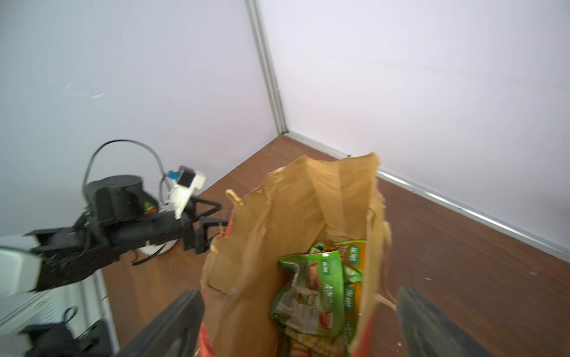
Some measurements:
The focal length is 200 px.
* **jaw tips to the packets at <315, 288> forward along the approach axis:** 19.6cm
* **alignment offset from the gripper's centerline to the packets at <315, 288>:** Right by 4.6cm and down by 26.1cm
